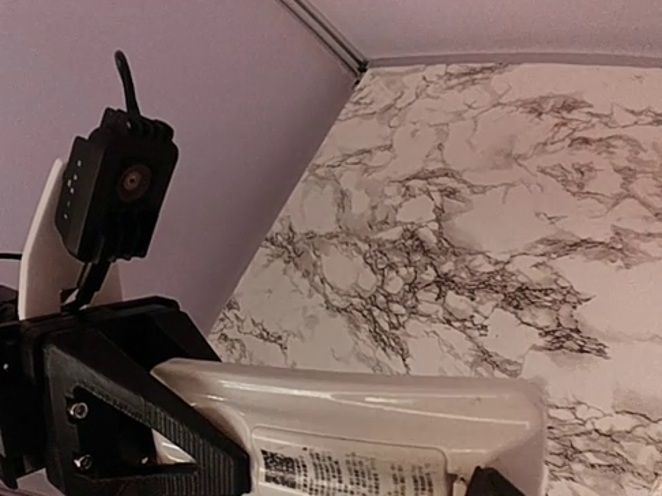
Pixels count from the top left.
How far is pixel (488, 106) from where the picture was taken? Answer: Maybe 56.4cm.
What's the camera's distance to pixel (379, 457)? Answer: It's 10.6cm away.
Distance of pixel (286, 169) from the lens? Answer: The camera is 82.8cm from pixel (286, 169).
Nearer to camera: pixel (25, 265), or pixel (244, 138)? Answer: The nearer one is pixel (25, 265).
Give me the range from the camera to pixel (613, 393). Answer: About 32.2cm from the camera.
